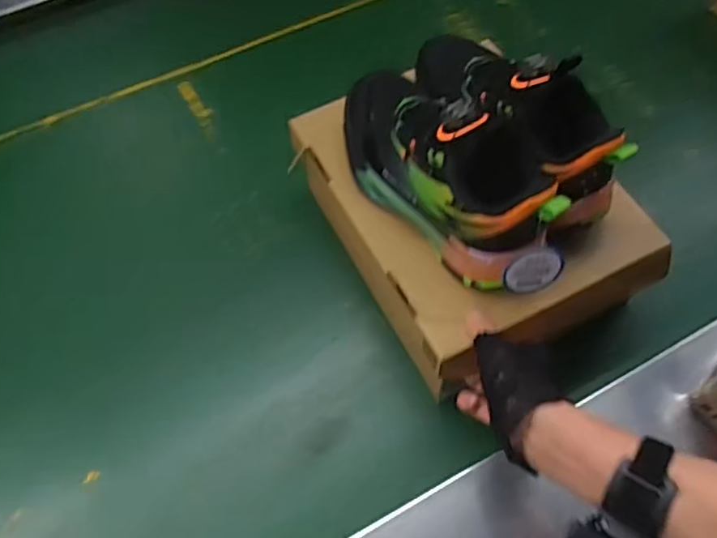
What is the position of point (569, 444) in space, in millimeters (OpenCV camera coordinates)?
(139, 115, 403)

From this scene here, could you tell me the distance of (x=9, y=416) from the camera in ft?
2.04

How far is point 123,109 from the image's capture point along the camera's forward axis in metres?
0.80

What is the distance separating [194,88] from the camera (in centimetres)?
80.8

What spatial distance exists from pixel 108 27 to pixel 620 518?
100.4 centimetres

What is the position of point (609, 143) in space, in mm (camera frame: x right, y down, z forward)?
(188, -94, 457)

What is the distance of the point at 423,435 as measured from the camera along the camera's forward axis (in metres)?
0.58

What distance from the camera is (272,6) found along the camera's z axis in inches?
44.55

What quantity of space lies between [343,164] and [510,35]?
1.273 ft

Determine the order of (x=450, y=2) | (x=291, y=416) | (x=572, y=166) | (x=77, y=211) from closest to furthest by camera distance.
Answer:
(x=572, y=166)
(x=291, y=416)
(x=77, y=211)
(x=450, y=2)

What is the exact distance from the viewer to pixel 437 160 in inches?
18.47

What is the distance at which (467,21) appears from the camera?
859 millimetres

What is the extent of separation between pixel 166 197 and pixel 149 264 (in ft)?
0.29

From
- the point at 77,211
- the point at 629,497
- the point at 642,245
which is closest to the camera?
the point at 629,497

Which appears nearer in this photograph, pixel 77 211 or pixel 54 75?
pixel 77 211

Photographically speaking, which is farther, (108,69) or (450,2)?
(108,69)

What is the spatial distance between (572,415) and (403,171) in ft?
0.77

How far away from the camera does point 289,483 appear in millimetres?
581

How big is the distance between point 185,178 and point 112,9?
1.381 feet

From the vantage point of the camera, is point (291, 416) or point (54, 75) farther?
point (54, 75)

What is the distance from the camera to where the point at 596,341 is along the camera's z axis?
2.328 feet

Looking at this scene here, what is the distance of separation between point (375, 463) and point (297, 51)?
53.2 cm

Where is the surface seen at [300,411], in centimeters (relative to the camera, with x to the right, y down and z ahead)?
(-5.6, 13.7, 60.6)
